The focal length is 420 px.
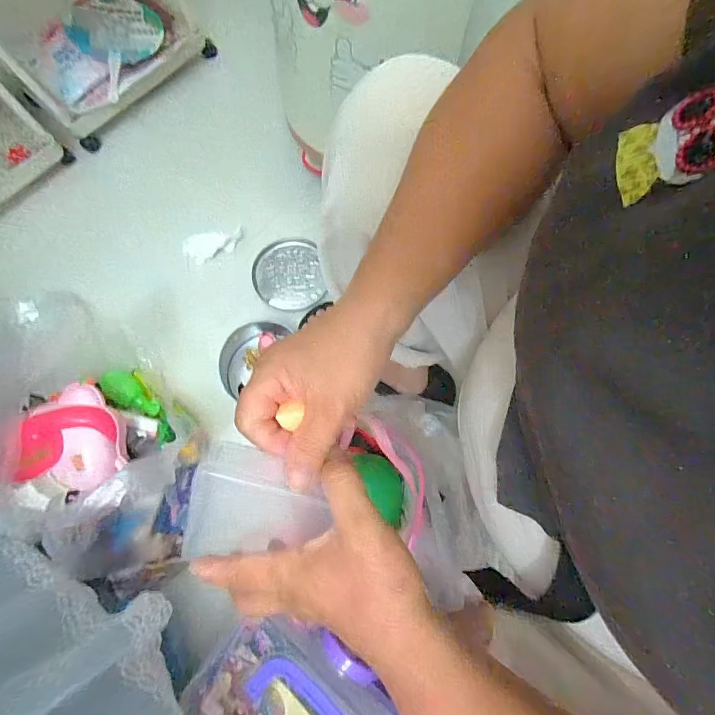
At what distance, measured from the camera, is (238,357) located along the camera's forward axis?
0.69 meters

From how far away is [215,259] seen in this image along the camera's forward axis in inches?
29.34

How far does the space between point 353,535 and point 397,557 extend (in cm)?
2.5

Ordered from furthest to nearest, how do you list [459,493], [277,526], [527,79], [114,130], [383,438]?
1. [114,130]
2. [277,526]
3. [459,493]
4. [383,438]
5. [527,79]

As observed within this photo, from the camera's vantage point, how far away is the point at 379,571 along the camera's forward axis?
21.4cm

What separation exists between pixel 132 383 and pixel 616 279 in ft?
2.14

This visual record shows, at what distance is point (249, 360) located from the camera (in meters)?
0.69

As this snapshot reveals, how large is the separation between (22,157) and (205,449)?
618 millimetres

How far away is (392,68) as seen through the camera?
33.9 cm

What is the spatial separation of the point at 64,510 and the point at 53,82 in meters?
0.77

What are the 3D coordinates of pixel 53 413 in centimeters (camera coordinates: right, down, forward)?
(-39.3, 7.2, 54.1)

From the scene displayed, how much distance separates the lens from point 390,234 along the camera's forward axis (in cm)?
27.9

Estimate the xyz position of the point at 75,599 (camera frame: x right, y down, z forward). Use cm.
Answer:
(-32.1, 27.5, 47.7)

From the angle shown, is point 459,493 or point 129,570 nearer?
point 459,493

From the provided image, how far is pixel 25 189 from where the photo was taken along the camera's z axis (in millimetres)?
771

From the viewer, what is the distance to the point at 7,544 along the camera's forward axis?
461mm

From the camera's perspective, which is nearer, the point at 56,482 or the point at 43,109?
the point at 56,482

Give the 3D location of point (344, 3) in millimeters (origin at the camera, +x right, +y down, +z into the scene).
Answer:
(-13, -356, 421)

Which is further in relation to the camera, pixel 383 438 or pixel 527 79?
pixel 383 438

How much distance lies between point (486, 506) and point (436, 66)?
1.179ft

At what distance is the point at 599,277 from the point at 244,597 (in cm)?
27.8

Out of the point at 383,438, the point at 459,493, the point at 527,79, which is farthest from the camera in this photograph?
the point at 459,493

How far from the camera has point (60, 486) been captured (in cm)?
52.0
